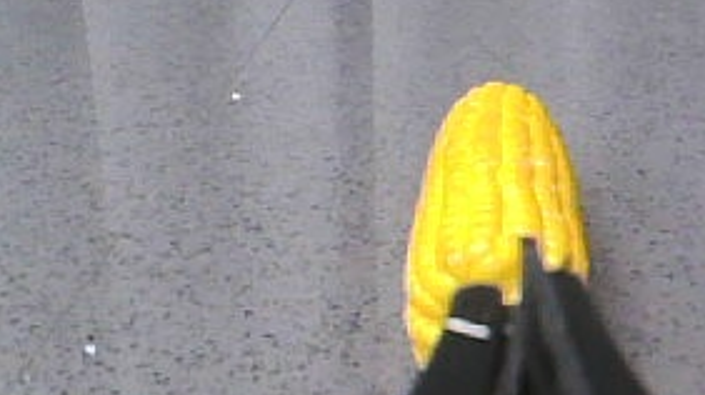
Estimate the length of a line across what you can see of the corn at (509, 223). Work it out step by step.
Actual span ≈ 4.4 cm
Edges: (413, 223), (581, 223)
Span in pixels = 581 - 413 = 168 px
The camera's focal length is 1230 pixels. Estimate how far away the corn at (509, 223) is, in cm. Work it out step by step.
Depth = focal length · actual span / span in pixels = 1230 · 4.4 / 168 = 32.2 cm
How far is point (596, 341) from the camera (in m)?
0.098
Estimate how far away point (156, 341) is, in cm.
34.1
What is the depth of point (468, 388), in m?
0.091
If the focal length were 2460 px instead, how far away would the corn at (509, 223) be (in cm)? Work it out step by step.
Depth = focal length · actual span / span in pixels = 2460 · 4.4 / 168 = 64.4 cm
